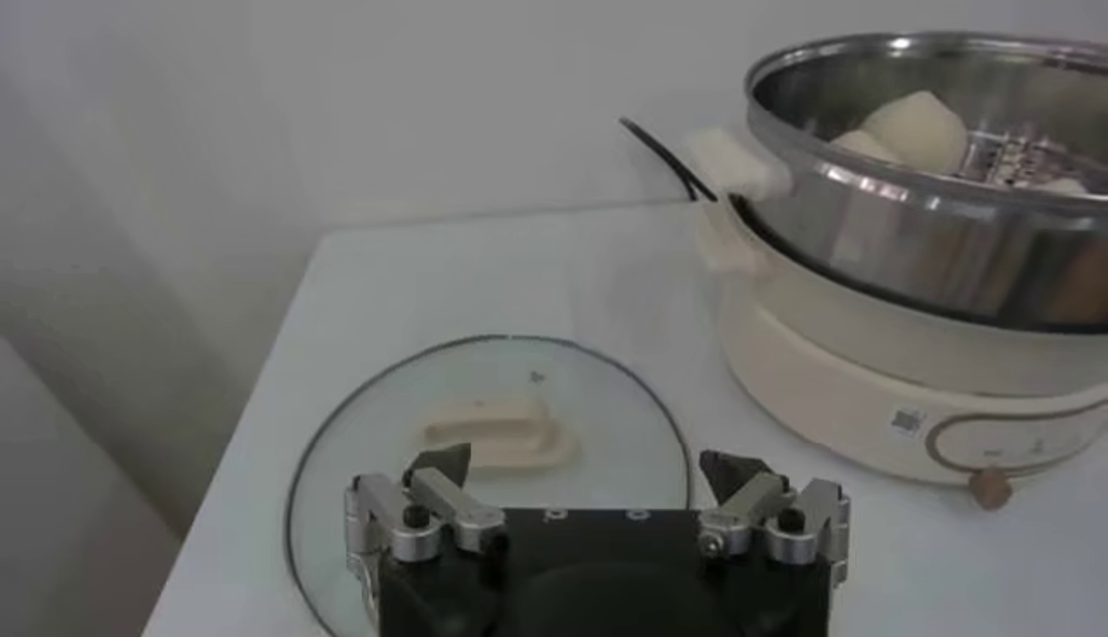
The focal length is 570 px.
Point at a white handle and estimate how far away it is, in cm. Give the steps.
Pixel: (745, 172)
Edge pixels: (691, 152), (792, 178)
Size in pixels = sqrt((792 - 691)^2 + (178 - 152)^2) = 104 px
True size: about 6.7 cm
Distance from the camera = focal length * true size / size in pixels = 570 * 6.7 / 104 = 36.7 cm
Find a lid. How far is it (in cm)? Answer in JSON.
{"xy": [625, 468], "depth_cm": 40.8}
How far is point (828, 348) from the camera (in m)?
0.370
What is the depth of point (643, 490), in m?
0.395
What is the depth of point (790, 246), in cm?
35.9
